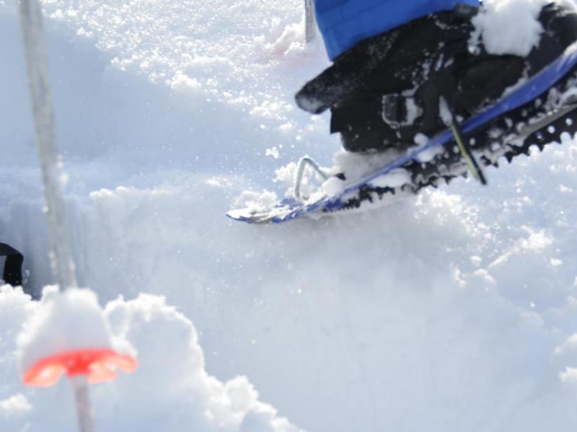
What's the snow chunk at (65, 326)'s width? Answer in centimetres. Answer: About 6.4 centimetres
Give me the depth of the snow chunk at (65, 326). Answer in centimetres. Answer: About 79.1 centimetres
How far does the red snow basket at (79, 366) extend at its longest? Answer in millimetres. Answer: About 84 millimetres
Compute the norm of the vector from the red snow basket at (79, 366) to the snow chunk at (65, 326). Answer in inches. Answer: About 1.3 inches
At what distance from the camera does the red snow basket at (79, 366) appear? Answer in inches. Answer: About 31.5 inches
